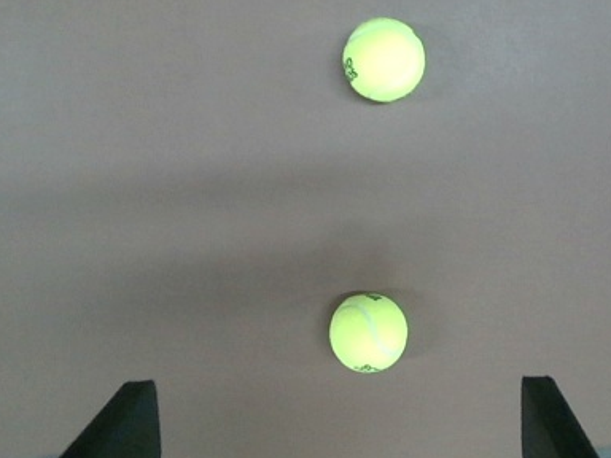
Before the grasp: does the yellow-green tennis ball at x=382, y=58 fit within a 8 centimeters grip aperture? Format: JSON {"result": true}
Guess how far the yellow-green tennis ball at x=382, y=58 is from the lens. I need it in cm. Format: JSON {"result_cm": 48.4}
